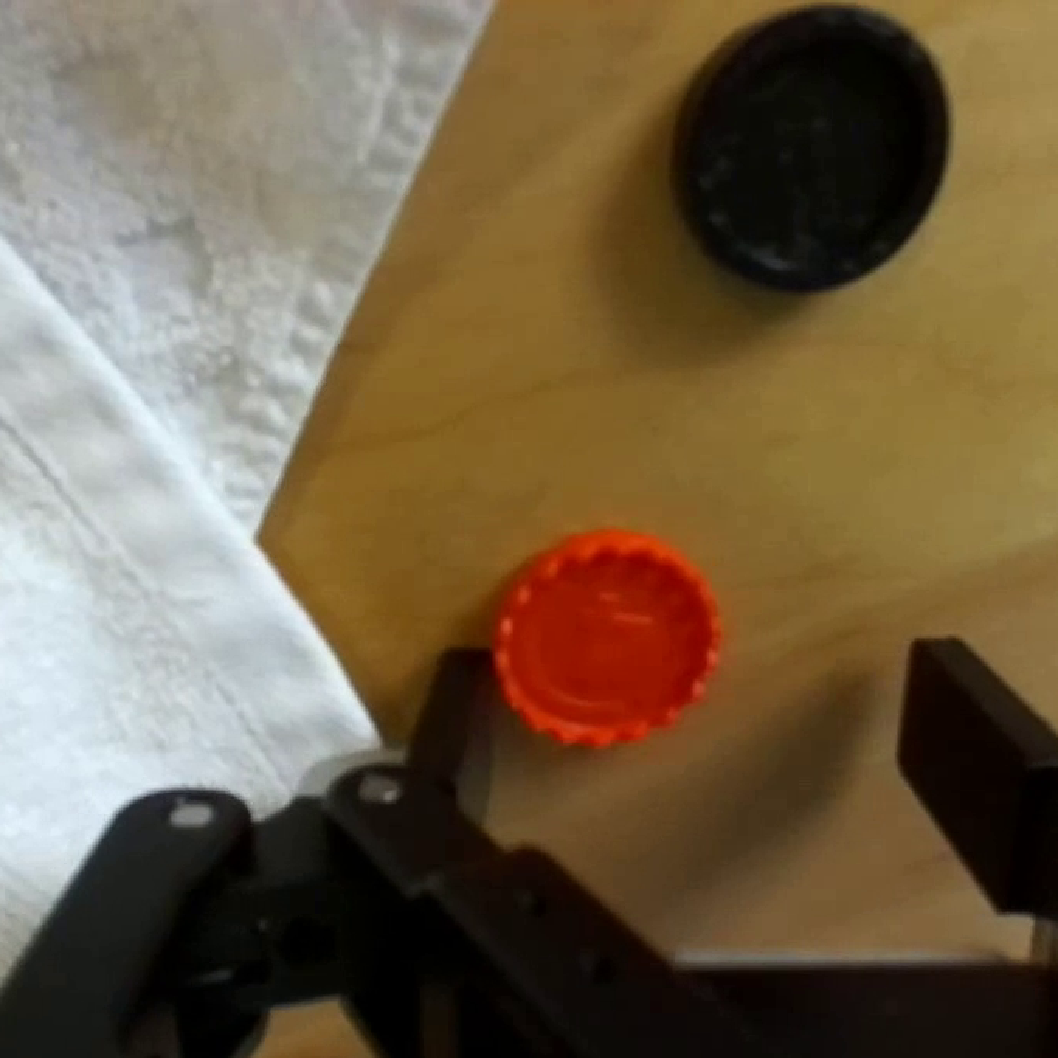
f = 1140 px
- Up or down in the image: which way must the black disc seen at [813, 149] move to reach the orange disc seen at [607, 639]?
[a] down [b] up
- a
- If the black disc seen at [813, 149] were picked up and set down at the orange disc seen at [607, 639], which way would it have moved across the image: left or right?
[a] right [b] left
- b
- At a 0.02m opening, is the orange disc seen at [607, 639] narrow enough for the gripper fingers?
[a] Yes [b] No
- b
